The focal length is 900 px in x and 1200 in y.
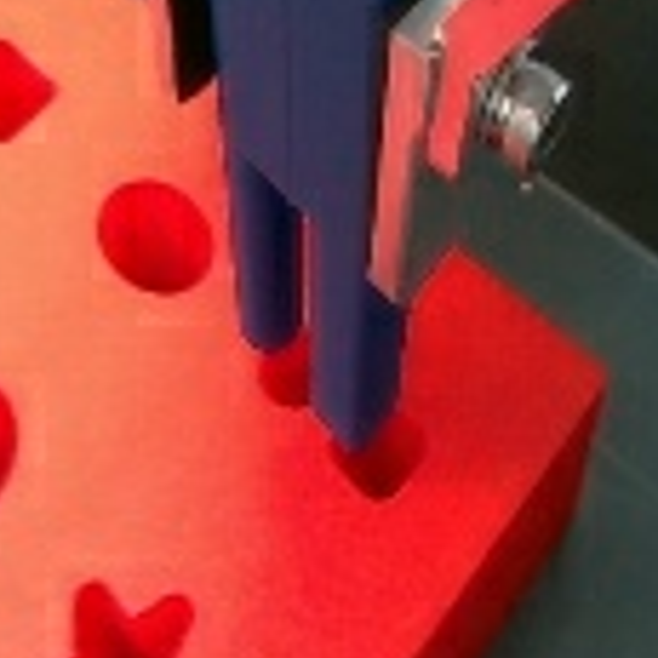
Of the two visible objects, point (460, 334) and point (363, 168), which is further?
point (460, 334)

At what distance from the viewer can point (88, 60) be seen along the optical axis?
276 mm

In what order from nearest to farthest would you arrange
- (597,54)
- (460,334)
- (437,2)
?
(437,2) → (460,334) → (597,54)

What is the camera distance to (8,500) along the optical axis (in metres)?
0.205

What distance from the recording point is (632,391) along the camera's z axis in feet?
0.873

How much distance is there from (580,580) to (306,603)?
8.7cm

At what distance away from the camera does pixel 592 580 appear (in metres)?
0.240

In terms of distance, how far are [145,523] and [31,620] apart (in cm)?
2.9

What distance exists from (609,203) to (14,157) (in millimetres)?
186

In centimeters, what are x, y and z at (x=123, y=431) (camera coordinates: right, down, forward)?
(-5.0, 1.9, 21.2)

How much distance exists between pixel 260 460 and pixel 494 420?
0.178 feet

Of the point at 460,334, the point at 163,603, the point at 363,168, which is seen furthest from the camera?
the point at 460,334

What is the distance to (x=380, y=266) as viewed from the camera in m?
0.141

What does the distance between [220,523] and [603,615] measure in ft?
0.342

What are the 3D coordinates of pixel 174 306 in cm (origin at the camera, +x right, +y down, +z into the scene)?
(-4.0, -0.4, 22.9)

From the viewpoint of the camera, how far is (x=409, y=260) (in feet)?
0.451

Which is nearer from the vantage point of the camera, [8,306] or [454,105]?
[454,105]

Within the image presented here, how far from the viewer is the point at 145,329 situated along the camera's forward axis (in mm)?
226

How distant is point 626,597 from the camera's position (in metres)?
0.238

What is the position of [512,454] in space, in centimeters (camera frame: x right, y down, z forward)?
(4.1, 2.1, 20.4)

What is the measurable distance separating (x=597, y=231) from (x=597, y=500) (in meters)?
0.075

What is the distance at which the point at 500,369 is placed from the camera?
0.214m
